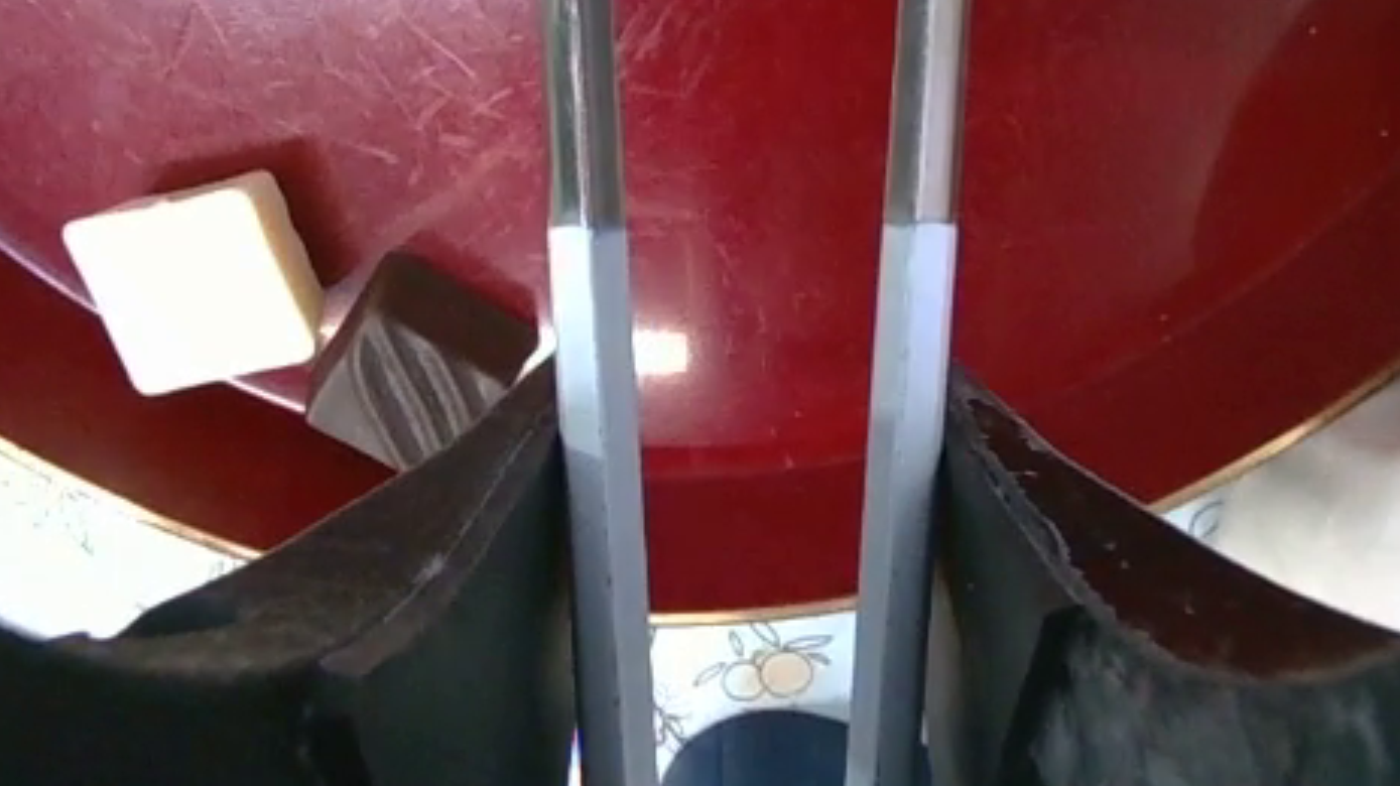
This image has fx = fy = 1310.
Poking the cream square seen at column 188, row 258 so it moves away from the image's vertical centre line: left or right side?

right

With 12 o'clock as straight ahead, which is closer to the direction of the cream square for a viewer in front of the camera looking back at it: 9 o'clock or 3 o'clock?

3 o'clock

